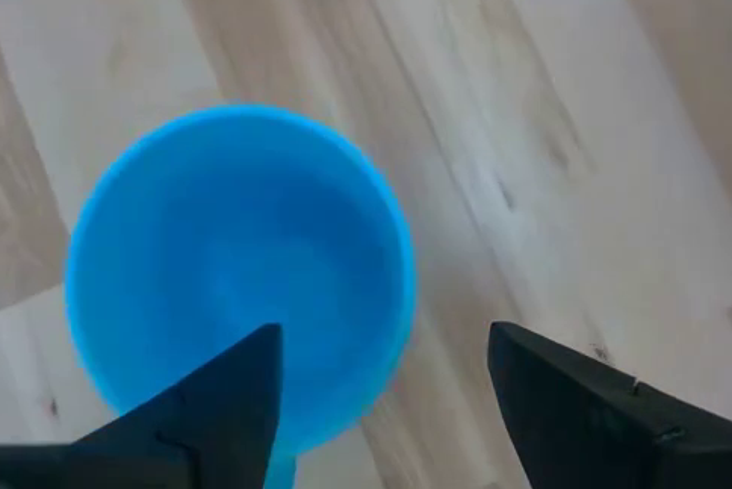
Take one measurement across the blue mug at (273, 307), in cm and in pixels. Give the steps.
Real size ~ 8.5 cm
Opposite edges: (103, 178), (381, 389)
Size in pixels = sqrt((381 - 103)**2 + (389 - 178)**2) = 349 px
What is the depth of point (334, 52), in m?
0.21
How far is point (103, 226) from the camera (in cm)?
12.6
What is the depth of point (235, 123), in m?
0.12
